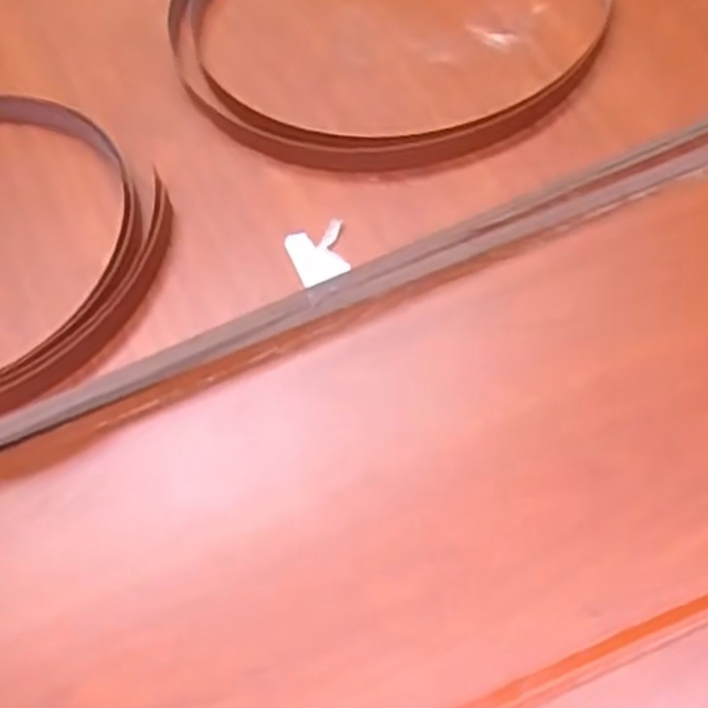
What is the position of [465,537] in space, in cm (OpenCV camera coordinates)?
(7.2, 11.8, 52.7)

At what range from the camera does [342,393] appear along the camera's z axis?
606mm

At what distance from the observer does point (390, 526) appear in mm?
538

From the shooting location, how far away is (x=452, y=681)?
47.3 cm

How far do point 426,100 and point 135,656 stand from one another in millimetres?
482

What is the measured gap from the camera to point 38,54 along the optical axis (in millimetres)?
806

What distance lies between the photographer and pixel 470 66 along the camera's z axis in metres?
0.741

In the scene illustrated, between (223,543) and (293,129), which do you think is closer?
(223,543)

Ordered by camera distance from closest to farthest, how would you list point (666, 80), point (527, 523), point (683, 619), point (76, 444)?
point (683, 619) → point (527, 523) → point (76, 444) → point (666, 80)

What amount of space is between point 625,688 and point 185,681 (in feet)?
0.849

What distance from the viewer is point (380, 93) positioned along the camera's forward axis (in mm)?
736

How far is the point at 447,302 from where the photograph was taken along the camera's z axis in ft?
2.133

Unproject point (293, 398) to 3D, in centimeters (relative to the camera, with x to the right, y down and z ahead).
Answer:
(-4.2, 3.4, 60.9)

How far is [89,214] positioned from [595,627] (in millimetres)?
473

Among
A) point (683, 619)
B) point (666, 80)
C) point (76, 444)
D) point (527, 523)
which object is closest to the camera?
point (683, 619)

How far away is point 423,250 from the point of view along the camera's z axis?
64.8 cm

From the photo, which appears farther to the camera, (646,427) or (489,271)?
(489,271)

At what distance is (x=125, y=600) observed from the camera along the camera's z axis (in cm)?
52.0

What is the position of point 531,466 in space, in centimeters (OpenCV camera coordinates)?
(11.7, 7.5, 54.6)

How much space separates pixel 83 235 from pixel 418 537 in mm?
342

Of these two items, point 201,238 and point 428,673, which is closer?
point 428,673

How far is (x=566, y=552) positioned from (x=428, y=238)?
0.845 feet

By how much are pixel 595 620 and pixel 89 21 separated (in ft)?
2.230
